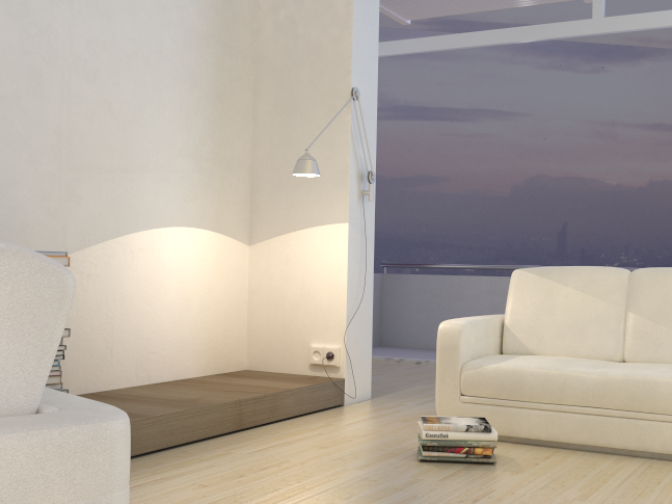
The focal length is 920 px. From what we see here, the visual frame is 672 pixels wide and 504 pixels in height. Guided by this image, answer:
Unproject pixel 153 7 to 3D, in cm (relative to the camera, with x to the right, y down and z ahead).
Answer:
(-99, -133, 500)

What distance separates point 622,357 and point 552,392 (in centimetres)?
64

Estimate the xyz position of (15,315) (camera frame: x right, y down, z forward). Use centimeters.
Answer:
(-49, 10, 141)

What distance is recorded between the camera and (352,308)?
554 cm

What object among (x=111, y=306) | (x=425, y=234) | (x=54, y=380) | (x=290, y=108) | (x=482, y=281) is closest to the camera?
(x=54, y=380)

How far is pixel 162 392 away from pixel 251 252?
1.37 m

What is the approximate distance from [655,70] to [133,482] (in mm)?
11313

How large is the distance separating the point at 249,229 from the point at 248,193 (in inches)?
8.8

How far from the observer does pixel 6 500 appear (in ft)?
4.16

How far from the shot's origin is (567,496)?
11.1ft

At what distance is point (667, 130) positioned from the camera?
1289 centimetres

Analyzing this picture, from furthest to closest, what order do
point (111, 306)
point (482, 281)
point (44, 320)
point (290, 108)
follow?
point (482, 281), point (290, 108), point (111, 306), point (44, 320)

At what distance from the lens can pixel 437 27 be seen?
41.7 feet

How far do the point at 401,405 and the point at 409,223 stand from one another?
6.78m

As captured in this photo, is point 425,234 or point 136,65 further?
point 425,234

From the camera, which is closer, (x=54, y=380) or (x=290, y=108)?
(x=54, y=380)

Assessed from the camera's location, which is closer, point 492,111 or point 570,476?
point 570,476

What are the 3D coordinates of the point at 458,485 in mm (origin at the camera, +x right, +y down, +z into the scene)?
(465, 887, 3499)

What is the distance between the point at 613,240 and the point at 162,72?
9.05 metres

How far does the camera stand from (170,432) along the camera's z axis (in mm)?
4058

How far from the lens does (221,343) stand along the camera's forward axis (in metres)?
5.58

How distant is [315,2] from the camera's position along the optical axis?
5639 millimetres

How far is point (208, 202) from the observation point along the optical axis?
545 cm
